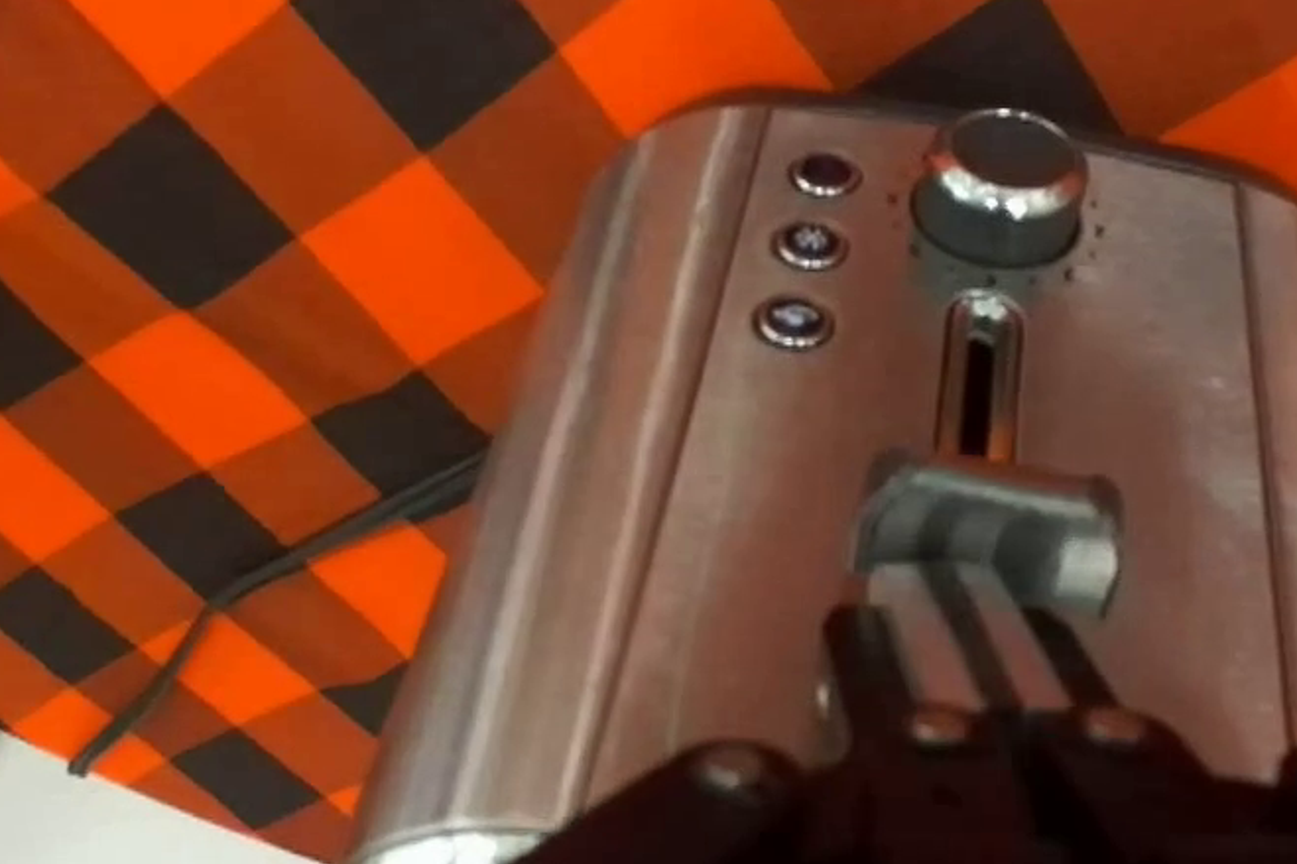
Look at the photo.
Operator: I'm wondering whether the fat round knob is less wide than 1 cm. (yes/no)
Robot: No.
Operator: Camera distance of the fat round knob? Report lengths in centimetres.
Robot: I'd say 22.5 cm.
